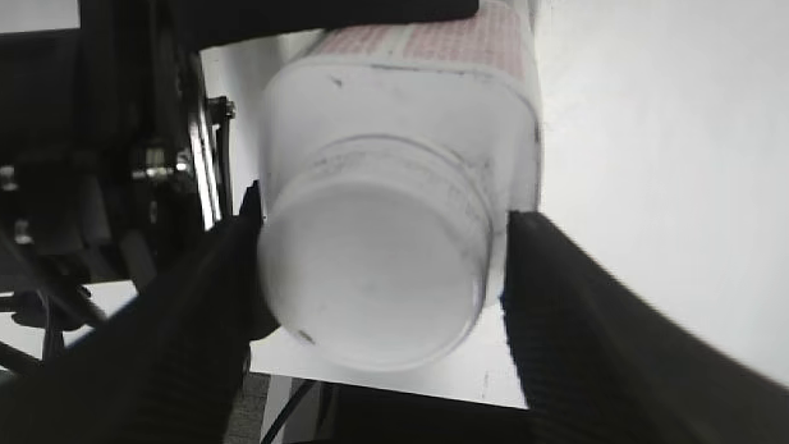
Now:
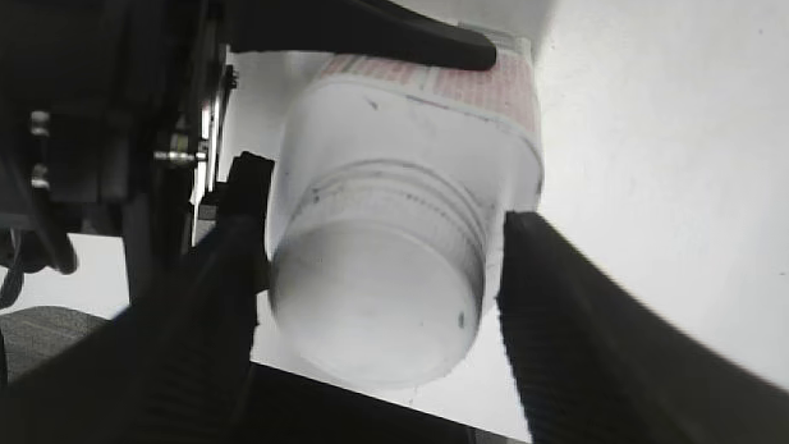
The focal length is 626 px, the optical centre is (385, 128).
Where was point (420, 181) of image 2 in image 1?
[395, 152]
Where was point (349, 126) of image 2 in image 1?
[317, 111]
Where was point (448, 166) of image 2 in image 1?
[427, 131]
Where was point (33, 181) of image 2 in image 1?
[17, 238]
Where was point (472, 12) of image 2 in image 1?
out of view
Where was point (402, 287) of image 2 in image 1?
[390, 270]
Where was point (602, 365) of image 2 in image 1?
on the gripper
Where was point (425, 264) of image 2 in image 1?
[408, 239]
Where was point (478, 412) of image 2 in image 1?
hidden
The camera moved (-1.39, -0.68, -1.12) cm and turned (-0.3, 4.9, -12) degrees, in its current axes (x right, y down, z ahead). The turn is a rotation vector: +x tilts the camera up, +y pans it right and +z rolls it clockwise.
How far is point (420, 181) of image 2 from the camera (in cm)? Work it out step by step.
Match in image 1: (395, 152)
Lens distortion: small
Corrected for the turn = (395, 152) rotated by (0.3, -4.9, 12) degrees = (337, 145)
Shift in x = 337 - 420 = -83 px
Pixels from centre = 337 - 385 = -48 px
Depth = (focal length × move right - pixels from centre × move ahead) / shift = (626 × (-1.39) - (-48) × (-1.12)) / (-83) = (-870.14 - 53.76) / (-83) = -923.9 / (-83) = 11.1 cm
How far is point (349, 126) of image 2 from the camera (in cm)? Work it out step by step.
Match in image 1: (317, 111)
Lens distortion: small
Corrected for the turn = (317, 111) rotated by (0.3, -4.9, 12) degrees = (268, 88)
Shift in x = 268 - 349 = -81 px
Pixels from centre = 268 - 385 = -117 px
Depth = (focal length × move right - pixels from centre × move ahead) / shift = (626 × (-1.39) - (-117) × (-1.12)) / (-81) = (-870.14 - 131.04) / (-81) = -1001.18 / (-81) = 12.4 cm
